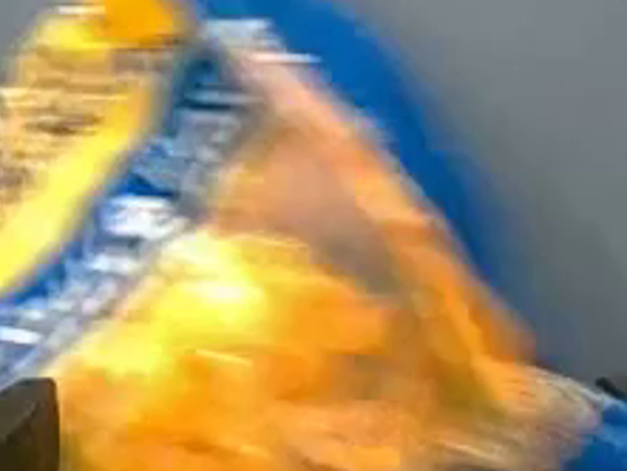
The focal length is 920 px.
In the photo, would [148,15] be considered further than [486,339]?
Yes

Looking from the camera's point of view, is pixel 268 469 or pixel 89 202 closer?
pixel 268 469

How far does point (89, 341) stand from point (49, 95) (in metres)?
0.039

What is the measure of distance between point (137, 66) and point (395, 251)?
4.8cm

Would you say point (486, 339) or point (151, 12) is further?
point (151, 12)

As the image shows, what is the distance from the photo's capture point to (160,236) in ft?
0.368

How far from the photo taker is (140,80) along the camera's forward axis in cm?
12.1

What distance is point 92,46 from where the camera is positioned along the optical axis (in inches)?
5.02

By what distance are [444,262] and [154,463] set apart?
41 millimetres

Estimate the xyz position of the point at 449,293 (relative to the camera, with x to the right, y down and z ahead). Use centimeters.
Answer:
(1.3, 0.6, 9.2)

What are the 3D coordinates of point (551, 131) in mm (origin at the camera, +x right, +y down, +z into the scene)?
(31, -14, 125)

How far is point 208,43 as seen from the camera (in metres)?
0.112

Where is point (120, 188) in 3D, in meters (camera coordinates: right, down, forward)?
(-0.025, -0.006, 0.119)

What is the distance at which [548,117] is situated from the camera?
12.6cm

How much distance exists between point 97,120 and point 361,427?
57 mm

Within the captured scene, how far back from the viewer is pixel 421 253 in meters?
0.094

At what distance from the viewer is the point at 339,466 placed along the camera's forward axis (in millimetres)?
95

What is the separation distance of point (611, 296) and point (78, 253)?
6.8 centimetres

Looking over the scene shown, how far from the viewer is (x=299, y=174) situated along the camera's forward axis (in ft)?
0.338

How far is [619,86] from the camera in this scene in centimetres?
12.1
